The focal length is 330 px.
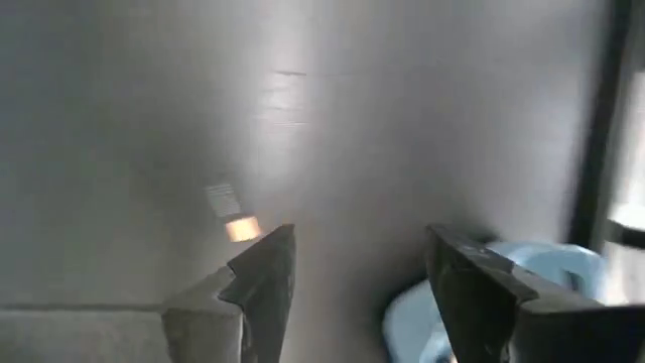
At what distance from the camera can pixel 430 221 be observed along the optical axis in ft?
0.83

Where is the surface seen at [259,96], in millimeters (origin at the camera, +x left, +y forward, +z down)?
(40, 196, -52)

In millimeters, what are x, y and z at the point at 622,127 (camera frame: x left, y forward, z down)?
(-275, 302, -52)

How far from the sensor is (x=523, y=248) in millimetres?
247

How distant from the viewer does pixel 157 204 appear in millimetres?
182

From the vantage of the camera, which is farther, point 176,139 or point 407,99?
point 407,99

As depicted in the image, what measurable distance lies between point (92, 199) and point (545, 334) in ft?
0.65

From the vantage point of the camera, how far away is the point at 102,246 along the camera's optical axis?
17.5cm

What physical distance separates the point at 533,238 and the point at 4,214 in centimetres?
37.6

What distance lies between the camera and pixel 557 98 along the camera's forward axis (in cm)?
29.1

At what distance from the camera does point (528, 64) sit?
27.3 centimetres

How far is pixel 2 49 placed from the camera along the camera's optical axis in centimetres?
15.2

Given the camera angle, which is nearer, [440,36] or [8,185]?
[8,185]

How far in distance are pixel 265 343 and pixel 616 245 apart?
1.237ft

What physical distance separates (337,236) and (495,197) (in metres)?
0.15

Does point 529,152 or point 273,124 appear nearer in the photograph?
point 273,124

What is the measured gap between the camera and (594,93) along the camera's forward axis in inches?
12.16
